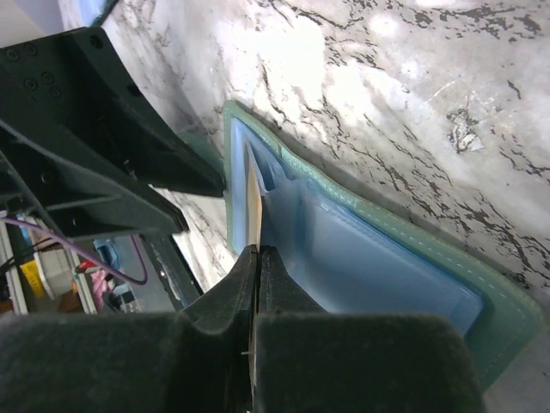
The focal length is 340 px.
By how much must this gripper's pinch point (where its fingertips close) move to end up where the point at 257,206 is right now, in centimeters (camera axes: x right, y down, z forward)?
(-0.4, -2.1, 1.0)

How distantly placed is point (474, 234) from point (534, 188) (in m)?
0.020

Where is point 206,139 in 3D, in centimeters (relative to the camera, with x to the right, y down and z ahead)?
(-4.7, -4.5, 22.1)

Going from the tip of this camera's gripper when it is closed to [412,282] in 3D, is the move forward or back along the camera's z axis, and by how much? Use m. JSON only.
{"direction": "back", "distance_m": 0.039}

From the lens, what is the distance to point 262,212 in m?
0.153

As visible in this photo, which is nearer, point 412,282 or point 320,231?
point 412,282

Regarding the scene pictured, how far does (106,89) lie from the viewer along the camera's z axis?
19.4 centimetres

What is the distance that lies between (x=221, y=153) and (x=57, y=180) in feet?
0.304

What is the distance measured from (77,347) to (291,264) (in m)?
0.130

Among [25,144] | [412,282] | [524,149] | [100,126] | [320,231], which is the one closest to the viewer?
[524,149]

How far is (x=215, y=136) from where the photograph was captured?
20.9 cm

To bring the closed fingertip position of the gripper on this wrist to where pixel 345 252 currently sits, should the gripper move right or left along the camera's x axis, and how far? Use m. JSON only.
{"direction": "right", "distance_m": 0.032}

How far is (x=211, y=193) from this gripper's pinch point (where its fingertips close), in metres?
0.069

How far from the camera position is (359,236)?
0.123 m

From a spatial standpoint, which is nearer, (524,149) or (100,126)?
(524,149)

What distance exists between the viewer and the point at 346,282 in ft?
0.446

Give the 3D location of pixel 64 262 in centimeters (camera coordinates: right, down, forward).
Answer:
(-135.3, 34.2, 212.0)

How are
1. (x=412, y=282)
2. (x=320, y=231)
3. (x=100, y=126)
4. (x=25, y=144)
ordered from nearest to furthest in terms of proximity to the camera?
1. (x=412, y=282)
2. (x=320, y=231)
3. (x=25, y=144)
4. (x=100, y=126)

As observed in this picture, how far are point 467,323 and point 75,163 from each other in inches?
7.02

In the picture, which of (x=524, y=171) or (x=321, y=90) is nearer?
(x=524, y=171)

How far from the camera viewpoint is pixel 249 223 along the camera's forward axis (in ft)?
0.590

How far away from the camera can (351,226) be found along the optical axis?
12.6cm

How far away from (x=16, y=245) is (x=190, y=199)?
245.7 centimetres

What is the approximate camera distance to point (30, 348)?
0.104 feet

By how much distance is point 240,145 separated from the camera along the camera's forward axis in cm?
17.4

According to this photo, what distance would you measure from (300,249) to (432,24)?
9.8 cm

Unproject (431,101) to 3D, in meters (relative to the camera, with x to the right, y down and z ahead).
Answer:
(0.043, -0.030, 0.093)
